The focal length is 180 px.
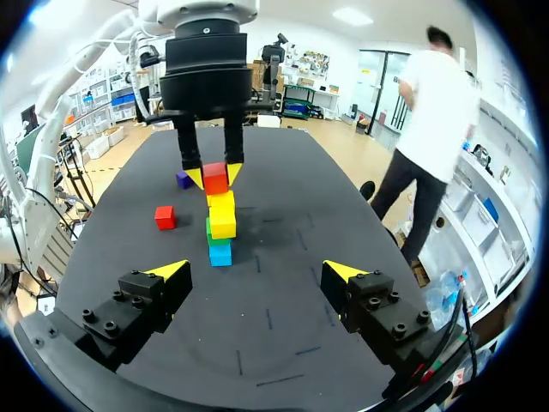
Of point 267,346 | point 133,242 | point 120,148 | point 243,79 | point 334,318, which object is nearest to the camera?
point 243,79

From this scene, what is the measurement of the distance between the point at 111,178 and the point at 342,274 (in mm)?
2403

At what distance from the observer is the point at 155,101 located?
176.4 cm

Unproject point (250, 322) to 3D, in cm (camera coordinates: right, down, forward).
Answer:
(-1.7, 15.6, 19.3)

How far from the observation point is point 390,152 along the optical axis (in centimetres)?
307.0

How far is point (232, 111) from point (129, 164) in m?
0.475

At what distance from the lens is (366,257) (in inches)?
11.09

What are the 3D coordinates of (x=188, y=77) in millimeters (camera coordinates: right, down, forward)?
(-46, -76, 86)

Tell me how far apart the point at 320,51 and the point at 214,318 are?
5.174 meters

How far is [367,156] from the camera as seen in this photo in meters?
2.603

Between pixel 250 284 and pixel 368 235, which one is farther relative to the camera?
pixel 368 235

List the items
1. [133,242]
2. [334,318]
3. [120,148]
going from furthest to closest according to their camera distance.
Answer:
[120,148] → [133,242] → [334,318]

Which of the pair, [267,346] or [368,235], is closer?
[267,346]

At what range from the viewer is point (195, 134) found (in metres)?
0.181

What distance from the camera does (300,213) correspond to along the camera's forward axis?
0.358m

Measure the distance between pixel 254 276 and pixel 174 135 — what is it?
62.0cm

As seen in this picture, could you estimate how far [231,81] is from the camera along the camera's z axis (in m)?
0.097

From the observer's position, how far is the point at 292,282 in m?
0.243

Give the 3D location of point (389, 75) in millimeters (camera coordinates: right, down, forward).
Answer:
(2924, -2862, 2653)

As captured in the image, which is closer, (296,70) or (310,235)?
(310,235)

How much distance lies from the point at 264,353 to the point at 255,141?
1.956 feet

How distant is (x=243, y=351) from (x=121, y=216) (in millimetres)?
336

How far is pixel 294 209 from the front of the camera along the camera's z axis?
36.5 cm
